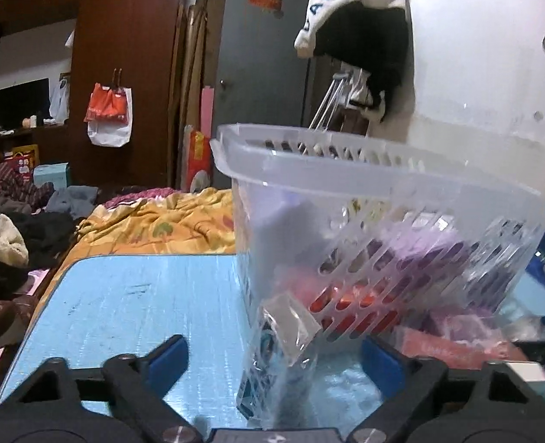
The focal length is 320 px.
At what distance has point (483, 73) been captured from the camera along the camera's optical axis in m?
0.817

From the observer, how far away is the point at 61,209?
1.075 m

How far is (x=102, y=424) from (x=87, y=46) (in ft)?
8.423

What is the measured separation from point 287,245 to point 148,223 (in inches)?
37.36

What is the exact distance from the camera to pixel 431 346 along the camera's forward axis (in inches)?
6.16

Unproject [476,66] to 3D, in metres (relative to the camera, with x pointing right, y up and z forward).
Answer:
(0.678, 0.553, 0.845)

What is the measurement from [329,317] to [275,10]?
277.5 cm

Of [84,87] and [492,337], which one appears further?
[84,87]

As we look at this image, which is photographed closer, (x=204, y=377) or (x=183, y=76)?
(x=204, y=377)

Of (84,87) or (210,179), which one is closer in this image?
(84,87)

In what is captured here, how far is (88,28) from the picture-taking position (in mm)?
1757

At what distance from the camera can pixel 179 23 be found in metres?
1.967

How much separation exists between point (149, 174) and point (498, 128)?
216.9 cm

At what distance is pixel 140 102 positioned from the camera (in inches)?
81.50

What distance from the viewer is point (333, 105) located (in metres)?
1.793

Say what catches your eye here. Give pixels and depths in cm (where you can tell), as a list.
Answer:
- clear-wrapped blue-printed packet [273, 366]
- blue table [134, 297]: 24.0 cm
- orange blanket [160, 223]: 97.1 cm
- clear plastic basket [382, 218]

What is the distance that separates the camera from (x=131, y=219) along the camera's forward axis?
1014 mm

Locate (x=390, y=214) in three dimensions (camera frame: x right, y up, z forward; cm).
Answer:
(6.1, 0.5, 15.9)
